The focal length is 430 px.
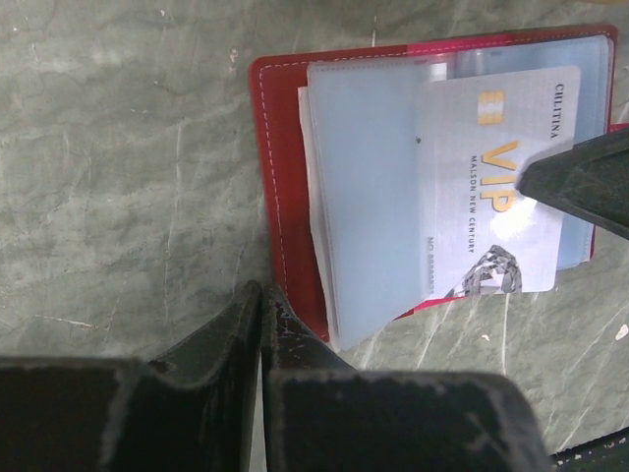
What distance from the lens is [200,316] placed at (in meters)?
0.145

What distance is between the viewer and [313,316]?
159 mm

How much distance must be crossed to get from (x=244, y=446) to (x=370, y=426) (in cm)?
7.7

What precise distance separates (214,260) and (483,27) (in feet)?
0.429

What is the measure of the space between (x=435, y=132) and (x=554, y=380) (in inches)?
6.58

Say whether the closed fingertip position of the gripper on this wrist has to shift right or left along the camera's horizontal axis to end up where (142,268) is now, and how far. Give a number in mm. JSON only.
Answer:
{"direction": "left", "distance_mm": 37}

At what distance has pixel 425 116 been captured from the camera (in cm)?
15.3

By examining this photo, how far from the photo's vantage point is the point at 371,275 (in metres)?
0.156

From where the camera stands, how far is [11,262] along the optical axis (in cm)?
11.7

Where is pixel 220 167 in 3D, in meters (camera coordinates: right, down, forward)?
(-0.030, -0.022, 0.135)

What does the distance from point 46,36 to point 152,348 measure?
0.099 metres

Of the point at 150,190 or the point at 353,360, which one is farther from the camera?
the point at 353,360

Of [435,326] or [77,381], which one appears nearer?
[77,381]

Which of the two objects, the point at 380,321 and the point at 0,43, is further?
the point at 380,321

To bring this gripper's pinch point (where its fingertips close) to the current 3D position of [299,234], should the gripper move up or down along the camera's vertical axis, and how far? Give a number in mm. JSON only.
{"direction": "up", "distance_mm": 19}

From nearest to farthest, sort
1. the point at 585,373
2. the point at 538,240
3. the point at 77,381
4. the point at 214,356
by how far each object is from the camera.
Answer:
the point at 77,381, the point at 214,356, the point at 538,240, the point at 585,373

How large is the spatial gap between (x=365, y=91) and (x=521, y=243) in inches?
3.40

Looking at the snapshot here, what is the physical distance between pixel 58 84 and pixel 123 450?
4.44 inches

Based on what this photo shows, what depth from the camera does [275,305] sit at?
113mm

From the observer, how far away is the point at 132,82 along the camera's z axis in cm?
11.8

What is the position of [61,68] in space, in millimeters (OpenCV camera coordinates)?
(-69, -46, 110)

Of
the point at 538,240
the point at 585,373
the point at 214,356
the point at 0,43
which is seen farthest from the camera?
the point at 585,373

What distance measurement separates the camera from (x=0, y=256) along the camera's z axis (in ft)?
0.377

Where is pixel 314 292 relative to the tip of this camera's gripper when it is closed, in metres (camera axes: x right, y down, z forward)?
(0.019, 0.002, 0.008)

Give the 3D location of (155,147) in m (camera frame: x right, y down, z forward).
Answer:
(-0.048, -0.027, 0.126)

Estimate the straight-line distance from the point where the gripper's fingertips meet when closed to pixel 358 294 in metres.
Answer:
0.035

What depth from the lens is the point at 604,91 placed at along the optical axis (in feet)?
0.588
